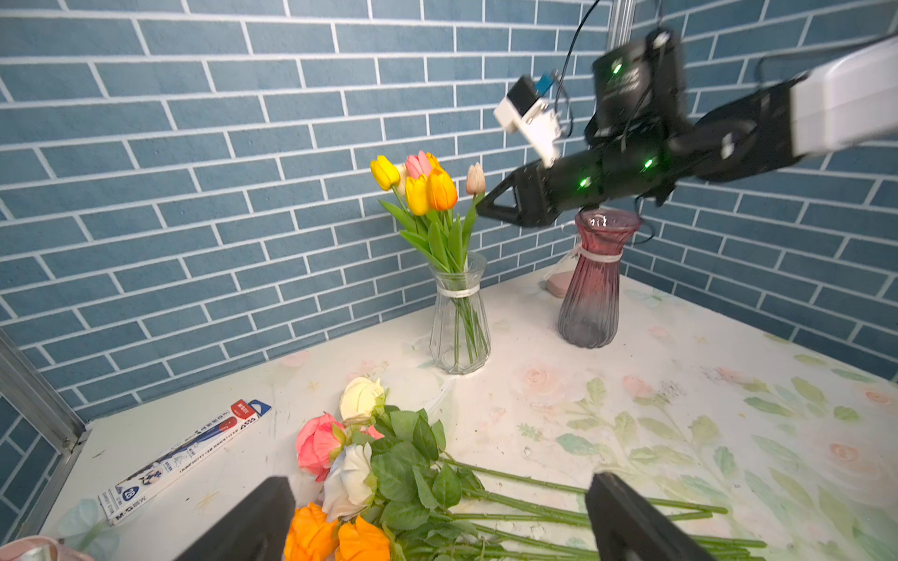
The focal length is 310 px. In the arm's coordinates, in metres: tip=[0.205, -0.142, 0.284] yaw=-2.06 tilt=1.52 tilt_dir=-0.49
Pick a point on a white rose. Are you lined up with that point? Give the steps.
White rose: pixel (347, 484)
Where the gripper would land, going straight down: below the image
Error right in the image: about -0.100 m
Error up in the image: about 0.133 m
Image right, in the arm's axes = (cos(yaw), sin(yaw)) = (cos(-2.06), sin(-2.06)) = (-0.470, -0.883)
Image up, in the arm's axes = (-sin(yaw), cos(yaw)) = (0.883, -0.470)
Move = error right * image right + error up * image up = -0.100 * (-0.470, -0.883) + 0.133 * (0.883, -0.470) = (0.164, 0.026) m
New position = tip + move = (0.205, -0.142) + (0.164, 0.026) = (0.369, -0.116) m
Length of the move = sqrt(0.164^2 + 0.026^2) = 0.166 m
Lined up (within 0.02 m)? 0.166 >= 0.02, so no
